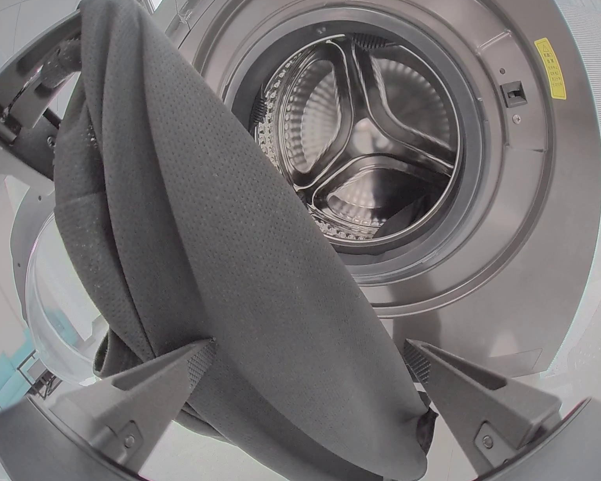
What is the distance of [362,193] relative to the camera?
509 millimetres

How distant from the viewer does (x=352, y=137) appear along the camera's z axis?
428mm

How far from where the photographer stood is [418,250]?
209 mm

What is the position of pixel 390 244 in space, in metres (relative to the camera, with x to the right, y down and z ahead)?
(0.131, 0.005, 0.283)

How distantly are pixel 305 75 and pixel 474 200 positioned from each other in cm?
48.4

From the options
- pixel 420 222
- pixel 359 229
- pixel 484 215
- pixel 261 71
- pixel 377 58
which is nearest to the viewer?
pixel 484 215

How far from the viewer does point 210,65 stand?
204mm

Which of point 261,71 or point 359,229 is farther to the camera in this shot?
point 359,229

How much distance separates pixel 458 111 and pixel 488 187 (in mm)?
75

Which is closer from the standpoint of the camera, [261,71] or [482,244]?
[482,244]

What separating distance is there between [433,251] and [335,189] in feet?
1.227

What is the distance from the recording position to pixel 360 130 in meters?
0.412

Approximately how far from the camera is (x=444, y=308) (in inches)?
8.84

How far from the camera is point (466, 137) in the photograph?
133 millimetres

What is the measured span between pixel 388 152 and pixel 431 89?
17.2cm

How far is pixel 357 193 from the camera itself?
0.515 m

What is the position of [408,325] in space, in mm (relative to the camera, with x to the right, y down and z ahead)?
(159, 127, 267)
